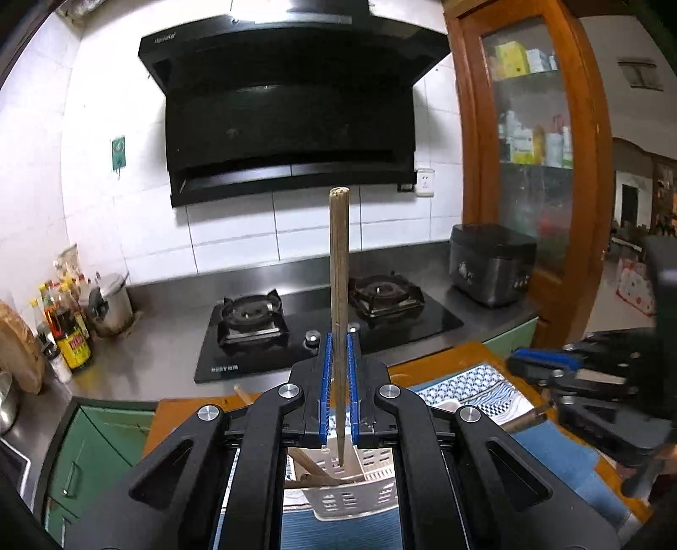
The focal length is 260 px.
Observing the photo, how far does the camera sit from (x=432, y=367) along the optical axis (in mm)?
524

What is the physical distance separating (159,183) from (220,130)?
31.1 centimetres

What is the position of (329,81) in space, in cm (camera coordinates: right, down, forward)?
(-3.8, -65.0, 70.7)

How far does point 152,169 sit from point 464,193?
131.7 centimetres

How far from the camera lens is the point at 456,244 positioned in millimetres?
849

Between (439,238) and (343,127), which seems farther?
(439,238)

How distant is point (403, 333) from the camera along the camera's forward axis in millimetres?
687

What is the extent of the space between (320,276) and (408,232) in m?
0.42

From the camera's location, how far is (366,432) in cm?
6.4

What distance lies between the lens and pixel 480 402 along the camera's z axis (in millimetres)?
390

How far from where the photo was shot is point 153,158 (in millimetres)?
698

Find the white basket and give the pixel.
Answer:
[351,499]

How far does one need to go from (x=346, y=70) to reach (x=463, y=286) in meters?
0.84

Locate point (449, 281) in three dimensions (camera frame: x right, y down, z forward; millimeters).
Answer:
(434, 30, 980)

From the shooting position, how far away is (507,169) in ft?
2.84

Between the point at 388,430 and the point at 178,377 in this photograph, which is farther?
the point at 178,377

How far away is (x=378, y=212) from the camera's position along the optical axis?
39.82 inches

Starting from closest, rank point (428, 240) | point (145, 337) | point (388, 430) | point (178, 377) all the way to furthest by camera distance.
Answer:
point (388, 430) → point (178, 377) → point (145, 337) → point (428, 240)
